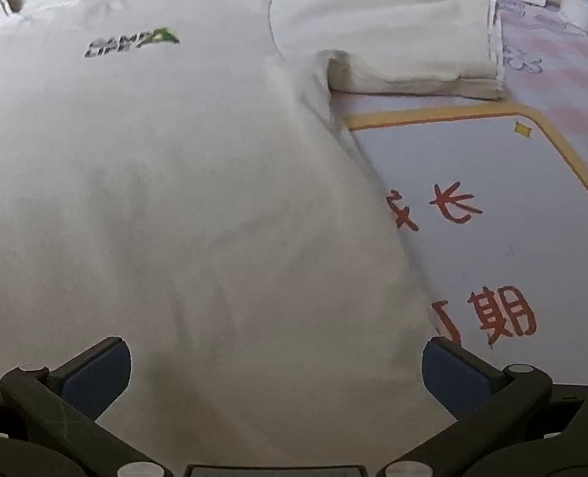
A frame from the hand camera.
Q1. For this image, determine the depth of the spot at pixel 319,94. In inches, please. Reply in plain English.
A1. 9.8 inches, roughly.

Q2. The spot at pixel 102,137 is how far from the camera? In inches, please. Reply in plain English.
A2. Somewhere near 9.6 inches.

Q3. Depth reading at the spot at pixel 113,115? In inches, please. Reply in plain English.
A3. Estimated at 10.1 inches.

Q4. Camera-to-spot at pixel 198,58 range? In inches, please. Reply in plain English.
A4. Around 11.7 inches.

